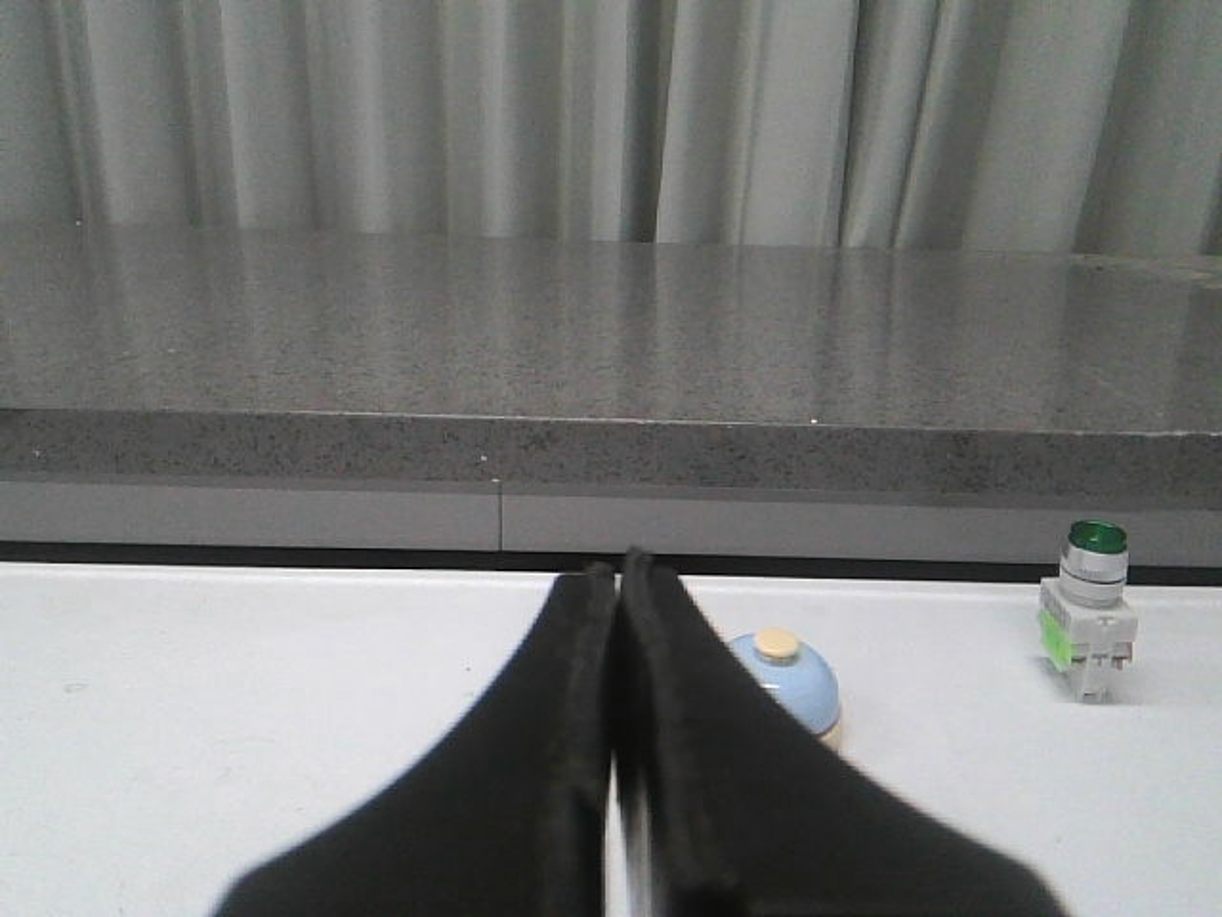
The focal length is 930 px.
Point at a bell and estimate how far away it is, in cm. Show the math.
Position in the image: (789, 681)
Opposite edges: (754, 632), (839, 717)
Span in the image = √((839 − 754)² + (717 − 632)²) = 120 px
Physical span ≈ 5.0 cm
Distance from the camera = focal length × physical span ÷ span in the image = 930 × 5.0 ÷ 120 = 38.8 cm
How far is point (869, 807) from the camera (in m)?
0.068
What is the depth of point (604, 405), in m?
0.537
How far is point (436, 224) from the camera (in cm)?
113.9
